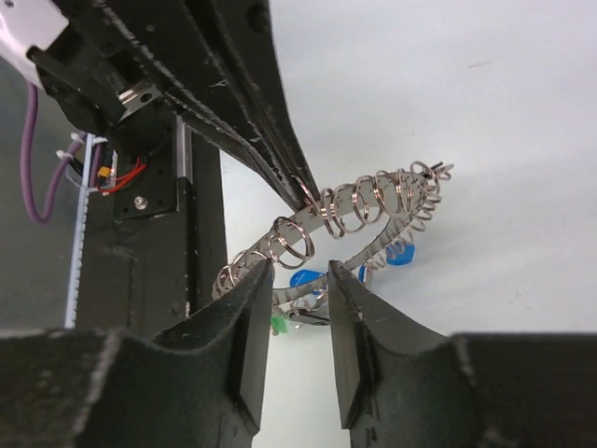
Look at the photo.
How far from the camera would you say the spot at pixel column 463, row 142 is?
38.2 cm
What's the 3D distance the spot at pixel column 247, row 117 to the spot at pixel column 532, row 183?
32.6 cm
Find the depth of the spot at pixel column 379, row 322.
8.4 cm
